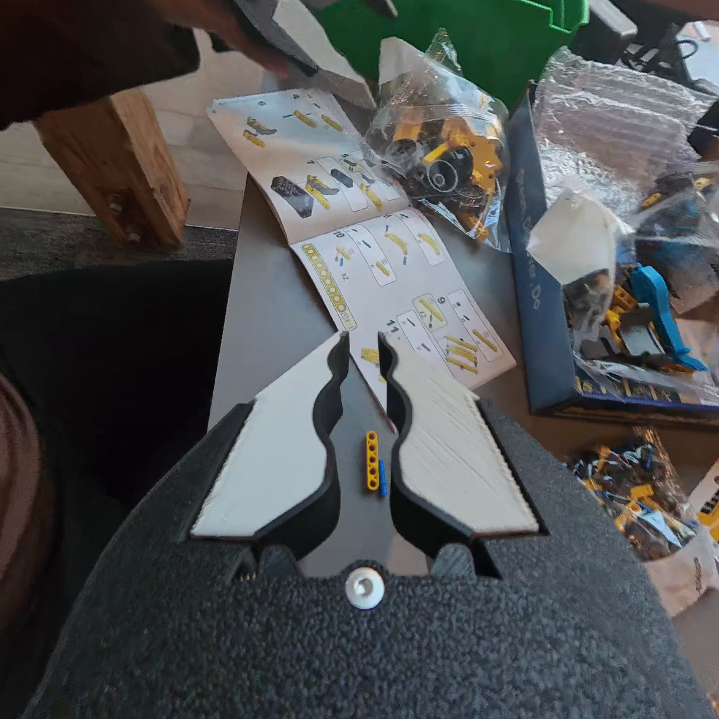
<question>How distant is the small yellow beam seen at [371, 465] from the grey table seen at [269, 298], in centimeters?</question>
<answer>Around 15.5cm, point to point.</answer>
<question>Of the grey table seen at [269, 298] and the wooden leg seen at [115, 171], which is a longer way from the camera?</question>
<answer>Probably the wooden leg.</answer>
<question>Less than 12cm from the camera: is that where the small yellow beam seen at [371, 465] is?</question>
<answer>no</answer>
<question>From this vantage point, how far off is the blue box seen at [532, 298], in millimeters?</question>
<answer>Estimated at 287mm.</answer>
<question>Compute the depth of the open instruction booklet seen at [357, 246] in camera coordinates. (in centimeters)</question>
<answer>Depth: 29.9cm.</answer>
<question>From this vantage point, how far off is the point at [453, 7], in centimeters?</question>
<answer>Maybe 32.7cm.</answer>
